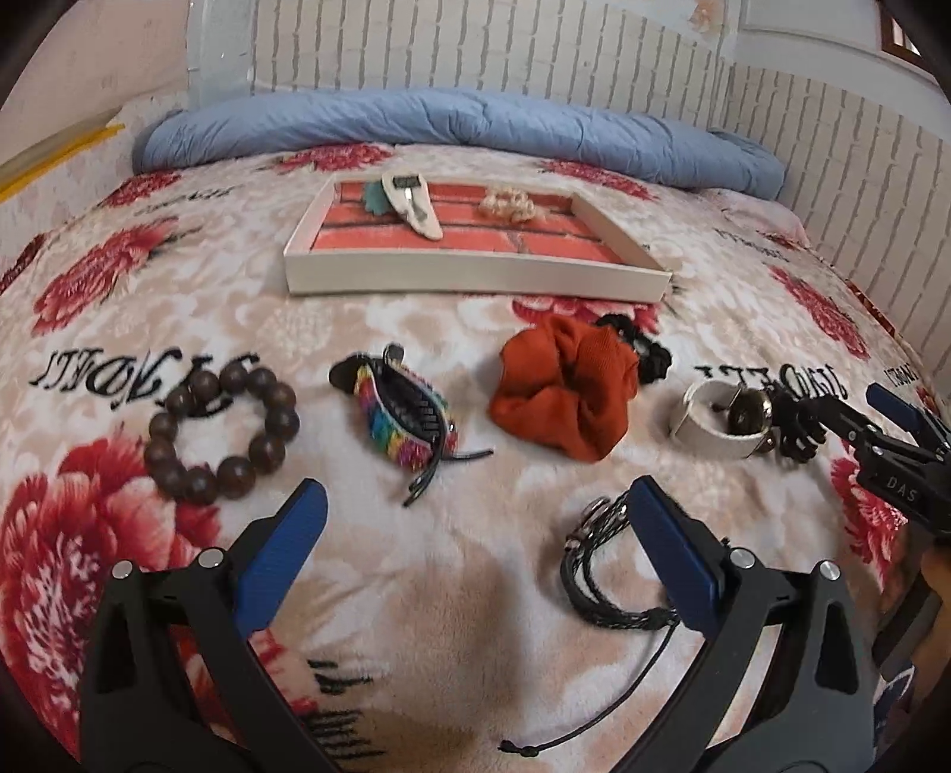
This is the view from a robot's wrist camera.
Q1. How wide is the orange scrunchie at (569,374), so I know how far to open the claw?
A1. Approximately 6.3 centimetres.

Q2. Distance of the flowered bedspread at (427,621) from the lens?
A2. Approximately 11.2 centimetres.

